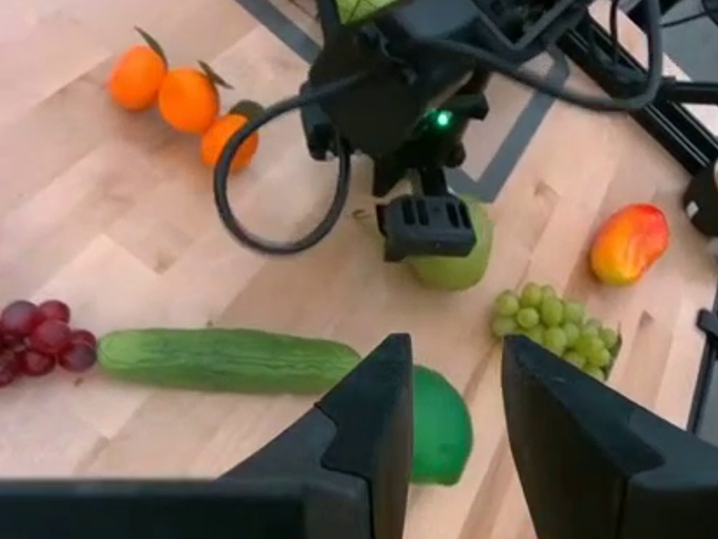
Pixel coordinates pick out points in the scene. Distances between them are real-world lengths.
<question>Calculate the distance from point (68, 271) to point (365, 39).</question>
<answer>Roughly 24.3cm in a straight line.</answer>
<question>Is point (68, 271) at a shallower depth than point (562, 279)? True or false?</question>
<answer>True.</answer>
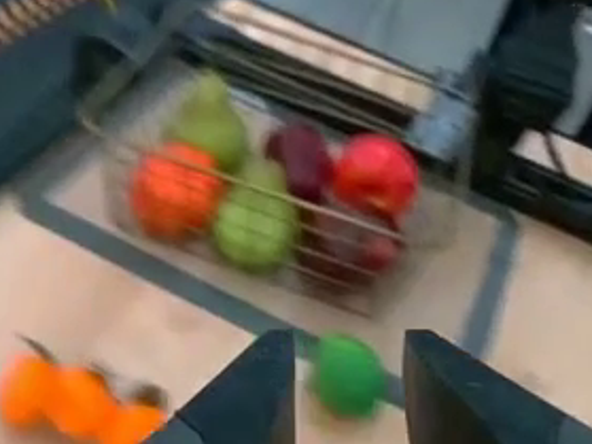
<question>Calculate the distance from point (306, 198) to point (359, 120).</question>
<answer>Roughly 20.3cm in a straight line.</answer>
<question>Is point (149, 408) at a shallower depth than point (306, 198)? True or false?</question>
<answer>True.</answer>
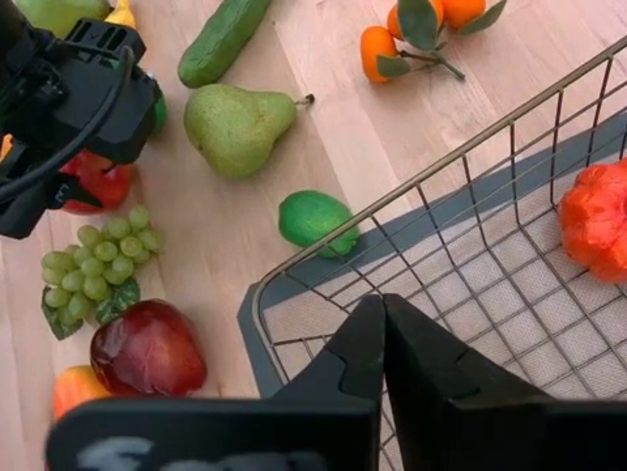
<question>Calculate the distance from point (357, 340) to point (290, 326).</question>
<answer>Roughly 28.1cm in a straight line.</answer>
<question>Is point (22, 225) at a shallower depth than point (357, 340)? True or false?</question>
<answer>False.</answer>
